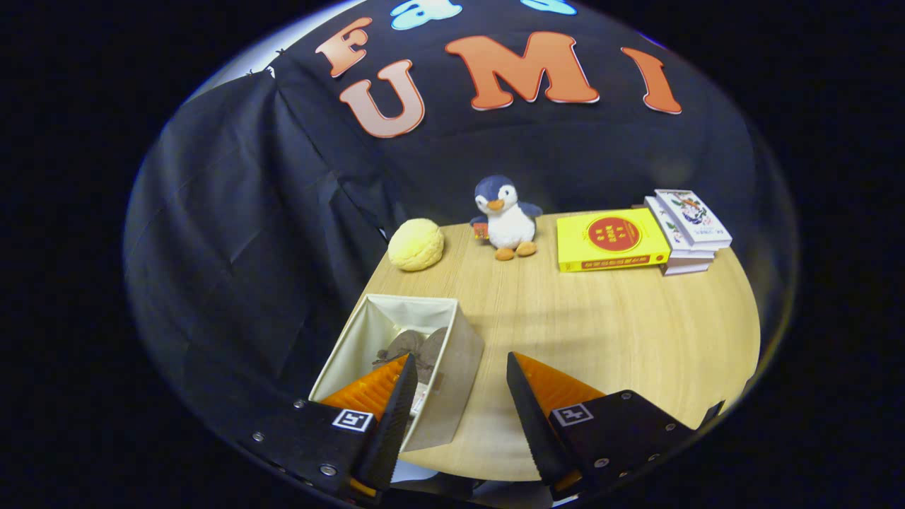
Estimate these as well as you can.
toward the yellow book, the camera-relative depth direction for the storage box near (452, 368): farther
Vertical direction of the storage box near (452, 368) from the yellow book in the frame: down
direction to move the yellow book to reach the yellow round plush, left or right: left
If the robot picked up the storage box near (452, 368), it would carry it to the yellow book by moving it to the right in the frame.
Measured along the camera's axes, the move that sends the yellow round plush near (416, 244) to where the penguin toy near (506, 218) is comes to 22.3 cm to the right, 6.8 cm up and 6.1 cm back.
